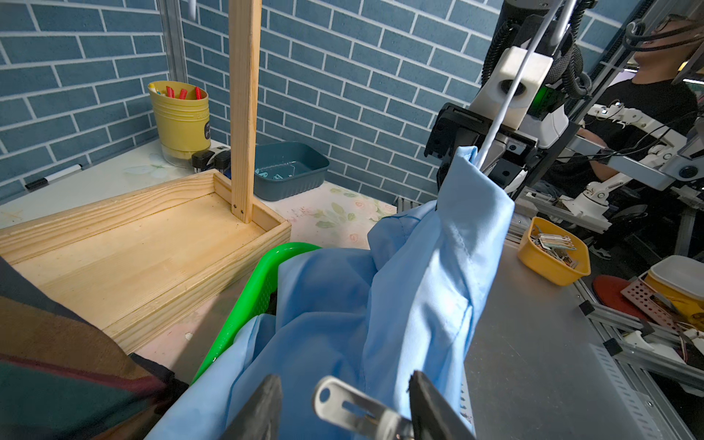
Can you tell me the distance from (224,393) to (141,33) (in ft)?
2.598

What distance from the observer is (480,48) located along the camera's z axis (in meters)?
0.572

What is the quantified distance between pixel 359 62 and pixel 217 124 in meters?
0.480

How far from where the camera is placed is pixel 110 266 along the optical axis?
1.239ft

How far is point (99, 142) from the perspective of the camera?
56.8cm

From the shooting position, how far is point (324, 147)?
773 millimetres

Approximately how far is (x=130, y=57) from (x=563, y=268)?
46.59 inches

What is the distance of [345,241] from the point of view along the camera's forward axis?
579 mm

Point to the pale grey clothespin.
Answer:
(354, 409)

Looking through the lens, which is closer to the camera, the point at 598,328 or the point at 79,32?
the point at 79,32

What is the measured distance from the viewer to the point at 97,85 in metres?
0.533

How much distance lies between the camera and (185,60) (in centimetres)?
70.4

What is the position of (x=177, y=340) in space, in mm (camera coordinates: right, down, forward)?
(-226, 133, 334)

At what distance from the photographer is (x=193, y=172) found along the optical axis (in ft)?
1.988

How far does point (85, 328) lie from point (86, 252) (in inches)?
8.94

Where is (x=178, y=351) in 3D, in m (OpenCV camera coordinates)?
(-0.219, 0.143, 0.326)

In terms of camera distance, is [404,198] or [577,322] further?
[404,198]

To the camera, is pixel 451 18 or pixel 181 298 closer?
pixel 181 298
